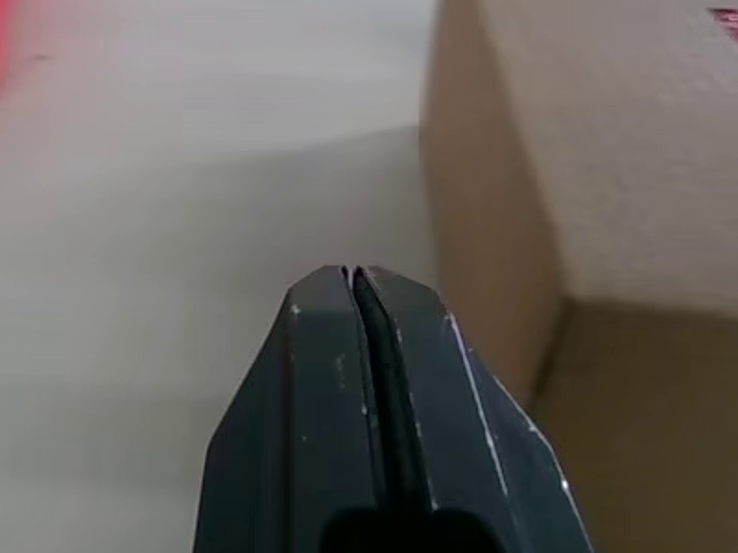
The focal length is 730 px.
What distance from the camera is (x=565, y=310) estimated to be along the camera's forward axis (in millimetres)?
78

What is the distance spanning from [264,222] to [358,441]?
0.115 meters

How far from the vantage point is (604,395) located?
0.279 ft

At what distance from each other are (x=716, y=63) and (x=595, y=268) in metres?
0.070

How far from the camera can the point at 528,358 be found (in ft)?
0.296

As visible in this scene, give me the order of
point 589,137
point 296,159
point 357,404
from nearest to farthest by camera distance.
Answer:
1. point 357,404
2. point 589,137
3. point 296,159

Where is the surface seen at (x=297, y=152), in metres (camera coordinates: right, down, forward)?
(-0.019, -0.034, 0.195)

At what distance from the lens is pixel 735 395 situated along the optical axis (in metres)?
0.085

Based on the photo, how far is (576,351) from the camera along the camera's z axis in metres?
0.081

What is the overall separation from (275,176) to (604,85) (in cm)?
9.0

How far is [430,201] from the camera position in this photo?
0.599 feet

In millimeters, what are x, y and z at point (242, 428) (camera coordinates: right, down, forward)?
(-11, 14, 65)

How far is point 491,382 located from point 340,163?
12.9cm

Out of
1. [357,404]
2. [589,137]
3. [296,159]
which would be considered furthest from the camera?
[296,159]

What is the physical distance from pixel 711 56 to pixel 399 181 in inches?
3.13

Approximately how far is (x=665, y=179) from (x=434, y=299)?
39 millimetres

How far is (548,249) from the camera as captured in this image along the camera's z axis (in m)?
0.087

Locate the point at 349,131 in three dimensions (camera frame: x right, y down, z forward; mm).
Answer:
(-6, -41, 206)

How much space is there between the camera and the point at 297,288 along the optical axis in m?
0.083

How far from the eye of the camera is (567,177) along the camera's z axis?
9.8 cm

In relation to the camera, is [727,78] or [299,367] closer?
[299,367]

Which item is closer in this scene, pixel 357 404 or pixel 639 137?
pixel 357 404

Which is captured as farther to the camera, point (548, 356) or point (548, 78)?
point (548, 78)
